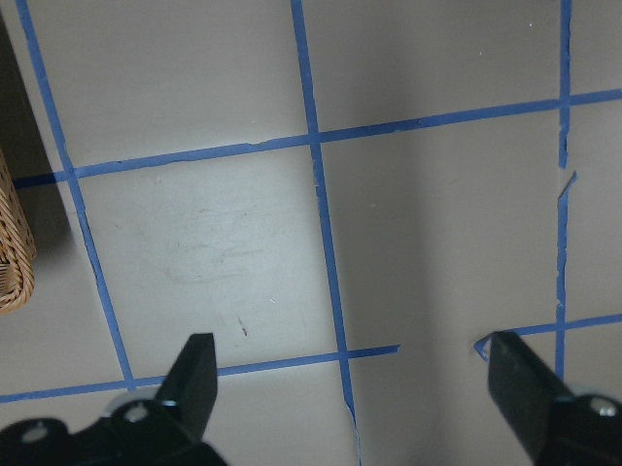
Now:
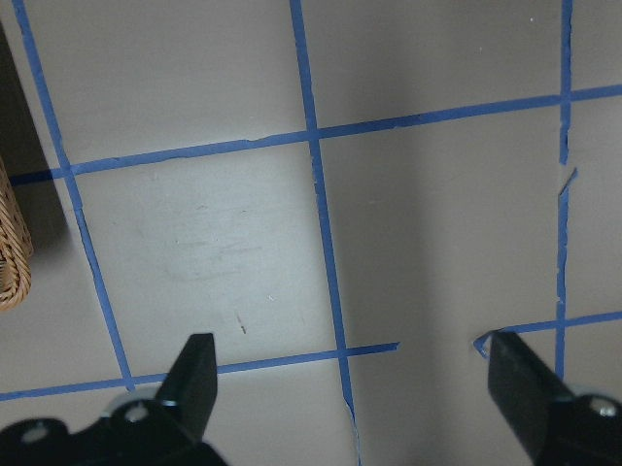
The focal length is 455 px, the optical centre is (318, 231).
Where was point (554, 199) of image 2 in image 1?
[554, 202]
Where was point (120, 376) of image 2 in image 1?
[122, 378]
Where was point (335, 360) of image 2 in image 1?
[336, 362]
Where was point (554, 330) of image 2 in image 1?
[554, 333]
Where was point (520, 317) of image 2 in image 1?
[520, 320]
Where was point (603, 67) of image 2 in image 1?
[601, 71]
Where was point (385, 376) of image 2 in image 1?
[385, 378]
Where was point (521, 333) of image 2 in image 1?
[521, 335]
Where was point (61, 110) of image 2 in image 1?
[65, 114]
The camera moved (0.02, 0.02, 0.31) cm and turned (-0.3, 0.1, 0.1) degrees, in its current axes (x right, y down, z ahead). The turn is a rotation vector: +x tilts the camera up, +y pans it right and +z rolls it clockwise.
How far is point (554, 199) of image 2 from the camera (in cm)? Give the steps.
Match in image 1: (554, 202)
Lens distortion: small
With the camera's turn undone = (554, 202) rotated by (0.3, -0.1, -0.1) degrees = (553, 199)
Disparity in x = 553 - 554 = -1 px, too small to triangulate
Depth ~ 44.8 cm
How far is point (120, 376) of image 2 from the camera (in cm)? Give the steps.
Match in image 1: (122, 378)
Lens distortion: small
With the camera's turn undone = (122, 378) rotated by (0.3, -0.1, -0.1) degrees = (122, 376)
Disparity in x = 122 - 120 = 2 px, too small to triangulate
Depth ~ 49.7 cm
